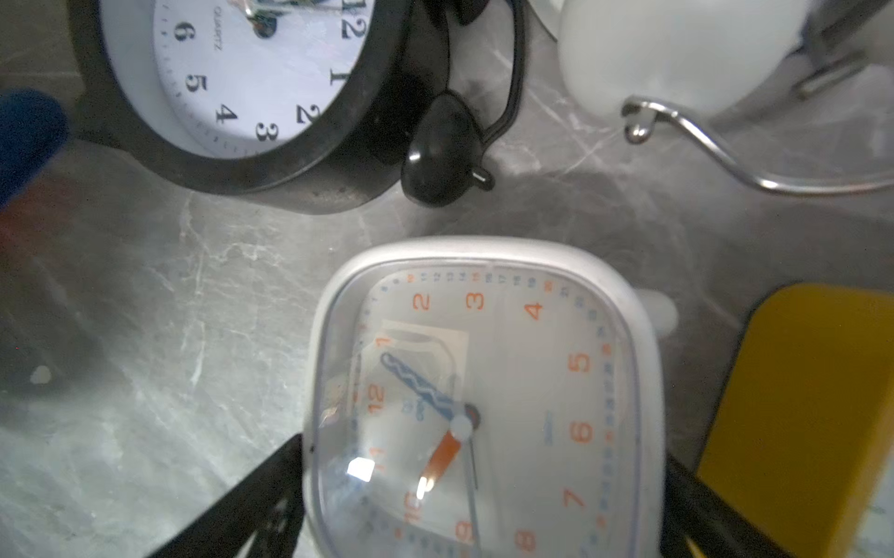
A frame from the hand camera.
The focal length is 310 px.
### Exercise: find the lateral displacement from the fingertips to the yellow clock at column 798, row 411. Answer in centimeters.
For the yellow clock at column 798, row 411: 8.8 cm to the right.

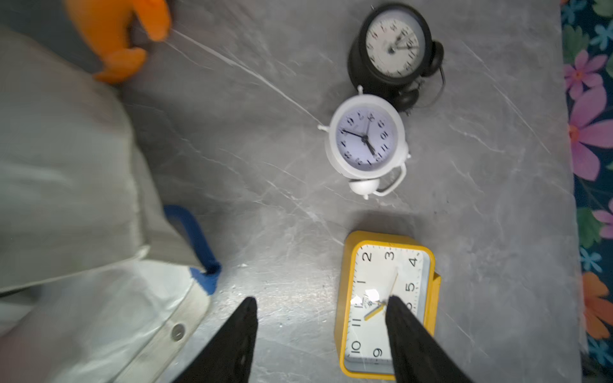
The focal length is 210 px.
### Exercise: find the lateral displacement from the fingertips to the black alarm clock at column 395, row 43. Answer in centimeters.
For the black alarm clock at column 395, row 43: 7.7 cm to the right.

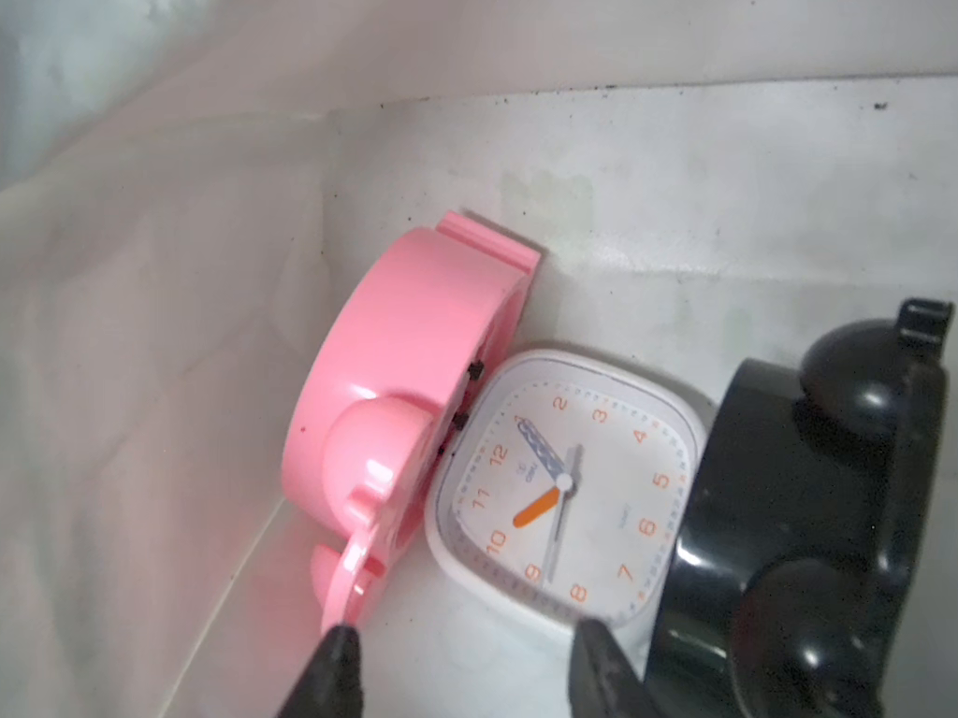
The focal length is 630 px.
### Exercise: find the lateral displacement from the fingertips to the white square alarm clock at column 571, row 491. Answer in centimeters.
For the white square alarm clock at column 571, row 491: 4.1 cm to the right.

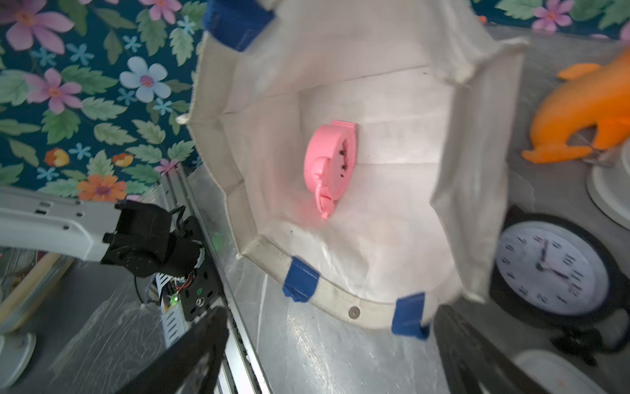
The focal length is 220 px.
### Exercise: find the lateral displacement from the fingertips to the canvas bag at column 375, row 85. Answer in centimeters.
For the canvas bag at column 375, row 85: 6.2 cm to the right.

